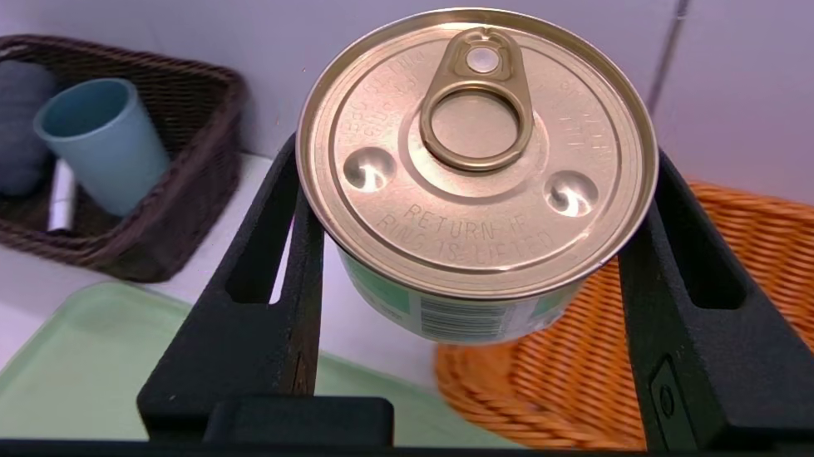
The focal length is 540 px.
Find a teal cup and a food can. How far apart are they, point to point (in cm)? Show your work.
Teal cup: pixel (100, 140), depth ≈ 41.0 cm
Food can: pixel (476, 158), depth ≈ 9.7 cm
Offset in the image plane ≈ 25.3 cm
Depth offset = 41.0 - 9.7 = 31.3 cm
Total distance = √(offset in the image plane² + depth offset²) = √(25.3² + 31.3²) = 40.2 cm
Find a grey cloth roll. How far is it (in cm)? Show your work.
Location: (8, 125)
Opposite edges: (1, 195), (25, 62)
Size in the image = √((25 - 1)² + (195 - 62)²) = 135 px
True size ≈ 12.7 cm
Depth = focal length · true size / size in the image = 540 · 12.7 / 135 = 50.8 cm
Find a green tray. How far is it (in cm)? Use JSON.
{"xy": [70, 366], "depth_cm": 39.5}
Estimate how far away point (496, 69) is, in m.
0.107
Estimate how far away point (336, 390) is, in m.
0.370
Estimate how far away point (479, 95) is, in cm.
10.5
